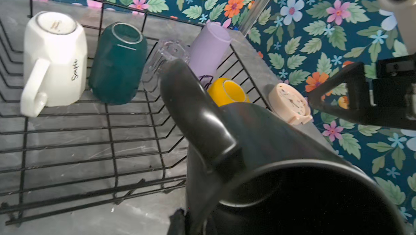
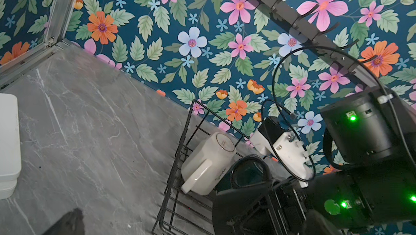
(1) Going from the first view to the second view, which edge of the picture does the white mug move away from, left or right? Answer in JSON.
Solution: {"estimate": "left"}
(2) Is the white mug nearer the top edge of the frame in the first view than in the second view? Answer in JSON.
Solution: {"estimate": "yes"}
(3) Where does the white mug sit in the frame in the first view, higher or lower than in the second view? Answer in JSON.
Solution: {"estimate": "higher"}
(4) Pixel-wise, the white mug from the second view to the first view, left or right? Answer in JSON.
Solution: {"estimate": "left"}
